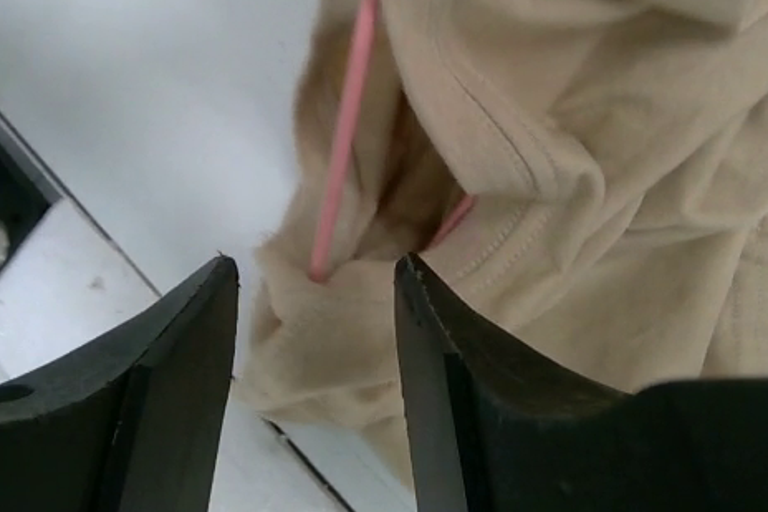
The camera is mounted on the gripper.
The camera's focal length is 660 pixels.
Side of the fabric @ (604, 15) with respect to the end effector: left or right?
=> right
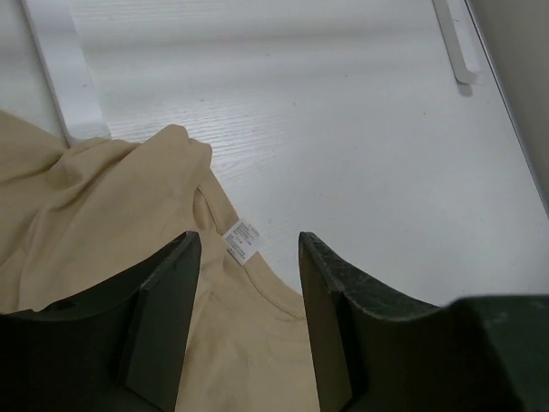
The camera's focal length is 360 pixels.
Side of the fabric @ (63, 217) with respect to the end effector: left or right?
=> left
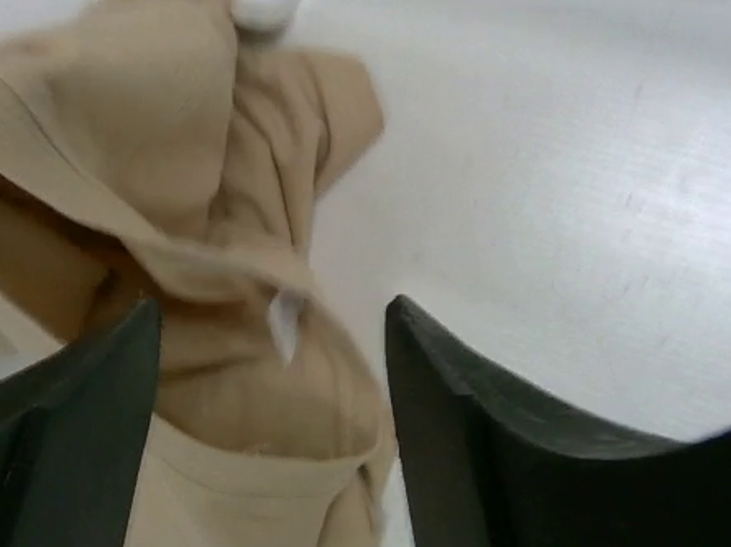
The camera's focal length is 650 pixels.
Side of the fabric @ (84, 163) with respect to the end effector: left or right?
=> left
